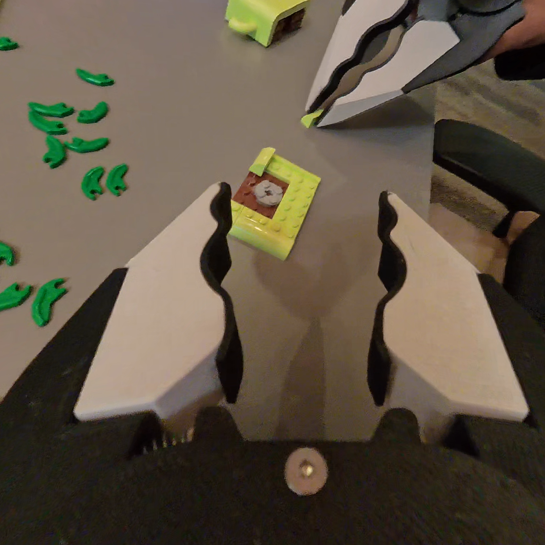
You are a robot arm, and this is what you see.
Query: Which of point (x=34, y=74) and point (x=539, y=178) is at the greater distance from the camera?
Result: point (x=539, y=178)
Query: In this picture, how far from the camera is point (x=63, y=387) (mm)?
Result: 73 millimetres
Query: Point (x=539, y=178) is how far from point (x=63, y=387) (mm)?
Result: 431 millimetres
